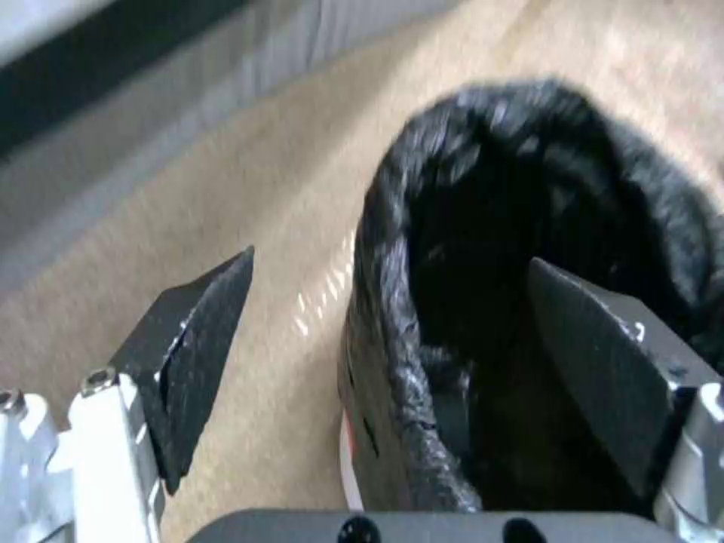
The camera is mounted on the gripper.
how far away is point <598, 257> from the camera in this shot
Reply in plain English.
Depth: 26.9 cm.
how far away is point <646, 179> from the camera in this shot
Reply in plain English.
Depth: 24.0 cm.
how far away is point <213, 194> from the camera in this shot
Reply in plain English.
Depth: 45.8 cm.
how far away is point <231, 163> from the camera in this shot
Reply in plain English.
Depth: 48.2 cm.
